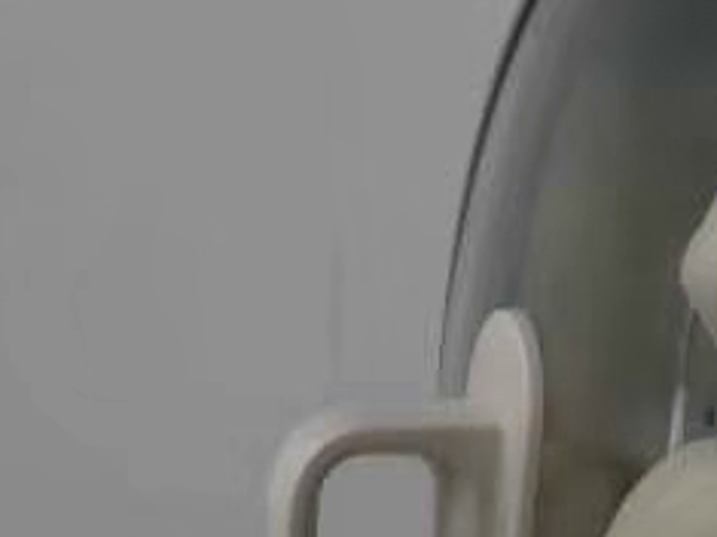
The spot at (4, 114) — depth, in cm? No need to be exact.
47 cm.
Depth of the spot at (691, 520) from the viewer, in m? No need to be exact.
0.24 m.
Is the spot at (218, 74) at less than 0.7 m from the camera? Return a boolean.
True
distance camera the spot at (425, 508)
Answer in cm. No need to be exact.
49 cm.
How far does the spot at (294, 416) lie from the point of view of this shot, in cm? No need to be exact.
48 cm.
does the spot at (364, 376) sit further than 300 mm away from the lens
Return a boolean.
True
